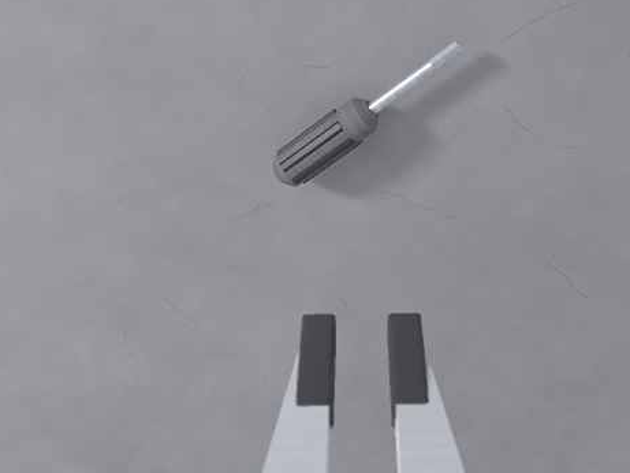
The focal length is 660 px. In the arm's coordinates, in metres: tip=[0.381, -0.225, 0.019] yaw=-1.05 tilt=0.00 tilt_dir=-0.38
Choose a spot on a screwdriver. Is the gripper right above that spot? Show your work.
Screwdriver: at (345, 127)
Going straight down, the gripper lands at: (358, 124)
Error right in the image ~ -0.005 m
Error up in the image ~ -0.002 m
Image right, in the arm's axes = (cos(yaw), sin(yaw)) = (cos(-1.05), sin(-1.05)) = (0.498, -0.867)
Image up, in the arm's axes = (-sin(yaw), cos(yaw)) = (0.867, 0.498)
Move = error right * image right + error up * image up = -0.005 * (0.498, -0.867) + (-0.002) * (0.867, 0.498) = (-0.004, 0.003) m
Goal = tip + move = (0.381, -0.225) + (-0.004, 0.003) = (0.377, -0.222) m
Distance to move = sqrt((-0.004)**2 + 0.003**2) = 0.005 m
Lined up (within 0.02 m)? 0.005 < 0.02, so yes
